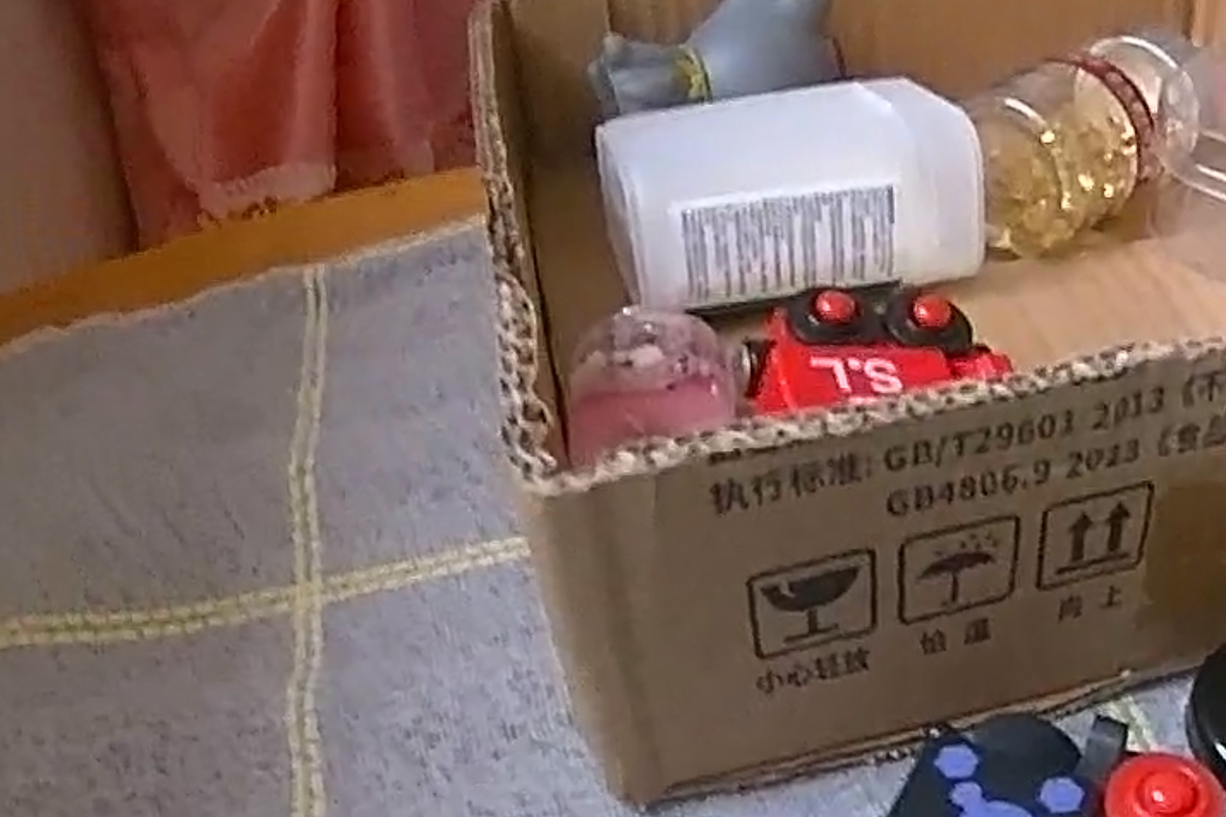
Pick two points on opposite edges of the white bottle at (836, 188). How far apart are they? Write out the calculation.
True span ≈ 8.7 cm
Opposite edges: (607, 217), (982, 170)
Span in pixels = √((982 − 607)² + (217 − 170)²) = 378 px
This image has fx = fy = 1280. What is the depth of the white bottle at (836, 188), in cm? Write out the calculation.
Depth = focal length × true span / span in pixels = 1280 × 8.7 / 378 = 29.5 cm
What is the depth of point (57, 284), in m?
0.387
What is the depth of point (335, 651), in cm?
25.7
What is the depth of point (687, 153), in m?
0.279
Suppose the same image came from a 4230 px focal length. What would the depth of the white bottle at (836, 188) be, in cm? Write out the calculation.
Depth = focal length × true span / span in pixels = 4230 × 8.7 / 378 = 97.4 cm
